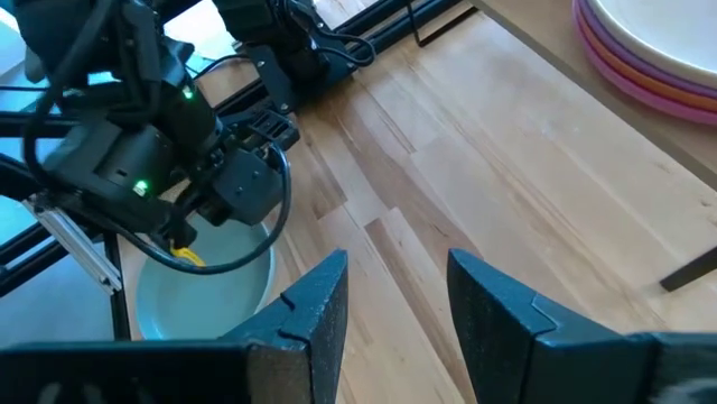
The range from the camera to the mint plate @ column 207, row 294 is 44 cm.
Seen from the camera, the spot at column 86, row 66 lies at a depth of 23 cm.
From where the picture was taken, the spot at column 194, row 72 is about 63 cm away.
